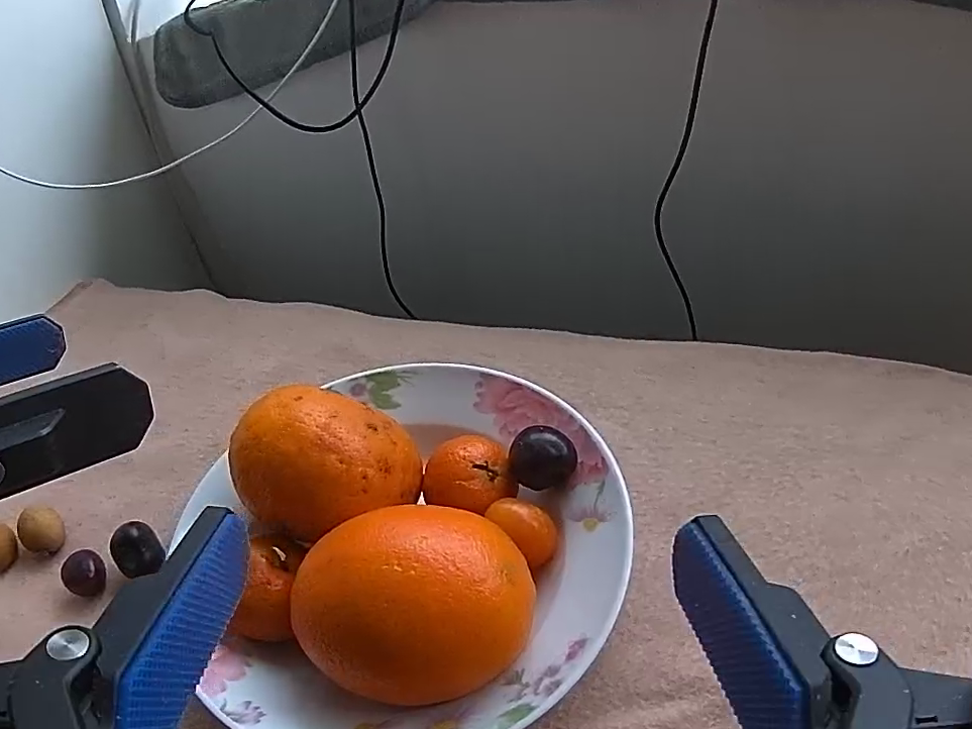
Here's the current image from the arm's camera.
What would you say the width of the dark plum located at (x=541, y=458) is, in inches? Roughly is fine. It's about 1in across.
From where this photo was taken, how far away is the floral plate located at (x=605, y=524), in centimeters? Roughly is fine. About 20cm from the camera.
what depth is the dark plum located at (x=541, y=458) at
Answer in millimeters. I'd say 222mm.
